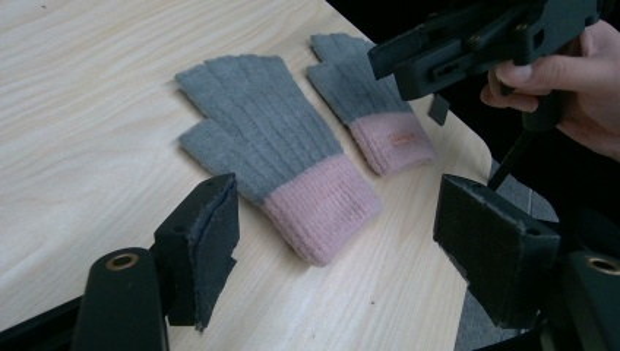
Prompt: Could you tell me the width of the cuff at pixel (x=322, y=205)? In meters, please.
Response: 0.051

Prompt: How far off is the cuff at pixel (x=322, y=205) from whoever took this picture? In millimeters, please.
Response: 199

